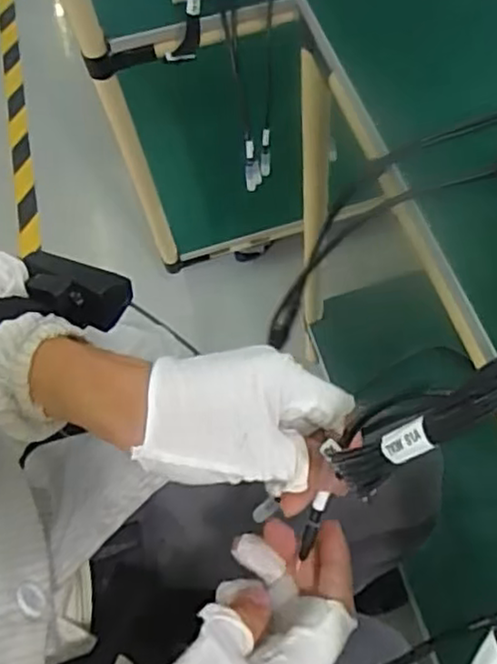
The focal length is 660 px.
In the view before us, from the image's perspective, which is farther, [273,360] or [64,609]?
[64,609]

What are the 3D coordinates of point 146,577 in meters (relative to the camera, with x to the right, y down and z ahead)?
(-0.073, 0.172, 0.519)

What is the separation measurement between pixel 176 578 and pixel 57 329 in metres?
0.219

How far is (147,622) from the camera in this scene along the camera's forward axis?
483 mm

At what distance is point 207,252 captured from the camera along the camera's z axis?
1.105 metres

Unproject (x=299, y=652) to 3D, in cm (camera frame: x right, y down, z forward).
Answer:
(2.4, 14.2, 33.2)

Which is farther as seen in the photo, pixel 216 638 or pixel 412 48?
pixel 412 48

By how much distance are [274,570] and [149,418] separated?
116 mm

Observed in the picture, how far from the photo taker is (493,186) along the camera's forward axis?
1.346 ft

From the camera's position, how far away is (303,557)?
0.375 metres

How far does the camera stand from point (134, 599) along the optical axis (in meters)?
0.500

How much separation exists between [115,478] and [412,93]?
1.690 feet

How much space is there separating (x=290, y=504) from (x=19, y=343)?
168 millimetres

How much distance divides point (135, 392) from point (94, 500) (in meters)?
0.194

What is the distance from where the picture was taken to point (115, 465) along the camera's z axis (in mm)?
524

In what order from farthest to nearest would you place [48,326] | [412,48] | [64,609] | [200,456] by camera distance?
[412,48] → [64,609] → [48,326] → [200,456]

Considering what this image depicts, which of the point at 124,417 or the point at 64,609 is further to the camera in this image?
the point at 64,609

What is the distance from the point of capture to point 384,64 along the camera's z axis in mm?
694

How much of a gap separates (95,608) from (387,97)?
57.6cm

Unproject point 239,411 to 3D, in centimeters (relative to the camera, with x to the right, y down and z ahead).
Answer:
(-0.4, 3.7, 33.6)

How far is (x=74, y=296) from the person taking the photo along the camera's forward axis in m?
0.406

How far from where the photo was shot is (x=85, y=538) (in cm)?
49.1

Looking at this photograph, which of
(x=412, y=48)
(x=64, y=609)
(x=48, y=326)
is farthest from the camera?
(x=412, y=48)
